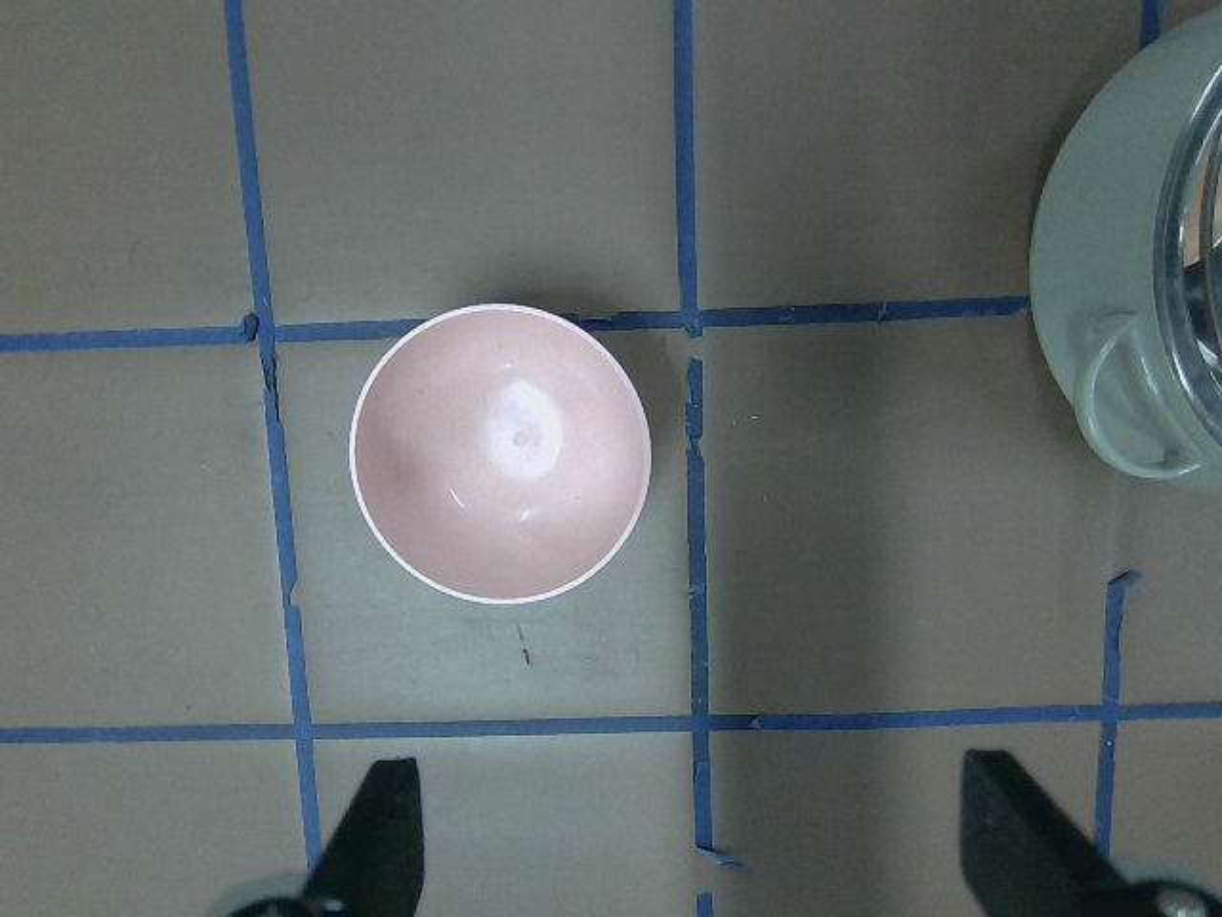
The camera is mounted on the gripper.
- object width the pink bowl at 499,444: 15 cm
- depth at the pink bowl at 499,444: 49 cm
